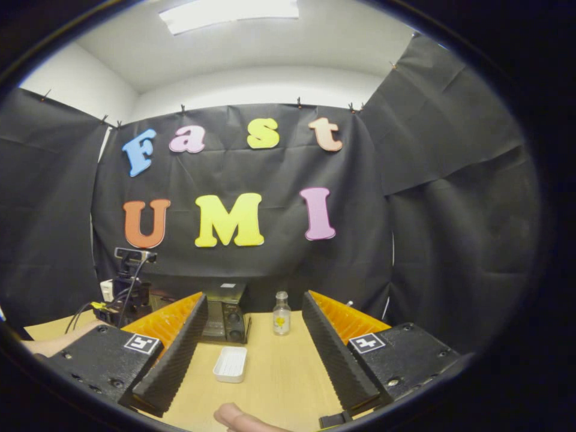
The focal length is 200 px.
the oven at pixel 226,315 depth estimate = 18 inches
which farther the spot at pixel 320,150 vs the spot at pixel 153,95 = The spot at pixel 153,95
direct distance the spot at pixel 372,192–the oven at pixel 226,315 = 42 inches
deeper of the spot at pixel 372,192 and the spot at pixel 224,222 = The spot at pixel 372,192
